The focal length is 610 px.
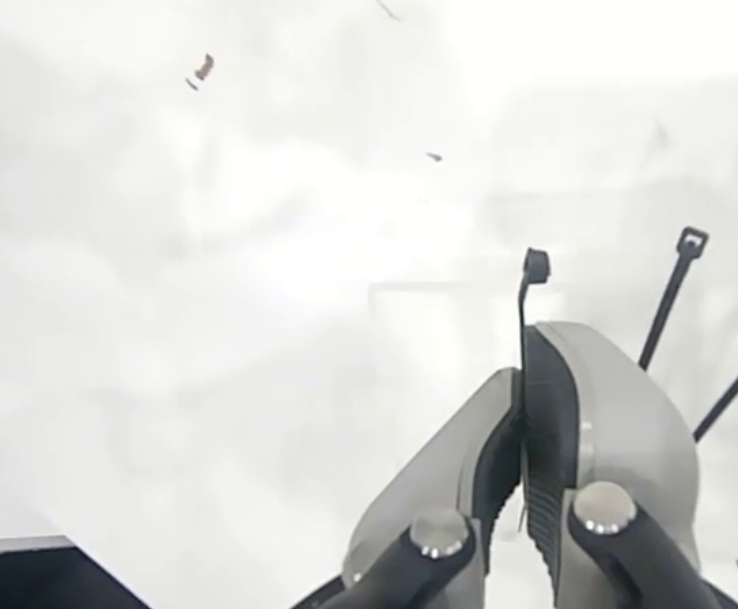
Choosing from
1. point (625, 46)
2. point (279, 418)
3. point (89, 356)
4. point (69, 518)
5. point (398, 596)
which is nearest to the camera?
point (398, 596)

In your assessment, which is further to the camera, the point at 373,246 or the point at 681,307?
the point at 373,246

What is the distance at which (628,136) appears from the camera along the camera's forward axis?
0.457ft

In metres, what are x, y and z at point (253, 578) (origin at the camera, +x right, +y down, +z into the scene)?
(-0.041, 0.106, 0.241)

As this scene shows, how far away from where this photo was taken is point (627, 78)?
0.138 meters

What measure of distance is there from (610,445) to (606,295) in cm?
7.9

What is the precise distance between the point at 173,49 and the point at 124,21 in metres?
0.018

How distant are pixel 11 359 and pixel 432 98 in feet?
0.674

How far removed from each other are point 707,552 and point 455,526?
111 mm

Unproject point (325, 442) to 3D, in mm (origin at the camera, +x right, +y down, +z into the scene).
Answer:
(-12, 47, 208)

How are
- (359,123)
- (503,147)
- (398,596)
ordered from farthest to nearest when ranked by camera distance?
(359,123), (503,147), (398,596)

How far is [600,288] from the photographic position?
15.0 cm

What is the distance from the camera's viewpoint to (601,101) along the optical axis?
14.2 cm

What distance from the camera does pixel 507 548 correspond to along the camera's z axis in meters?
0.179

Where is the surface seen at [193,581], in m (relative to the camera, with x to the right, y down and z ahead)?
(-0.066, 0.113, 0.258)

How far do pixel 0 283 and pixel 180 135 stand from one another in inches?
4.23

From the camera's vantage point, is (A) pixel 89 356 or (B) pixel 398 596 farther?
(A) pixel 89 356

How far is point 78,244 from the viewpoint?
0.245 metres

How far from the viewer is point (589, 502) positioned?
7.3cm

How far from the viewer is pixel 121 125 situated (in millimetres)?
222

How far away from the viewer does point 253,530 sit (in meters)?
0.235

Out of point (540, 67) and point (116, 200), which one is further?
point (116, 200)

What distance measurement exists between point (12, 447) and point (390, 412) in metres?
0.184
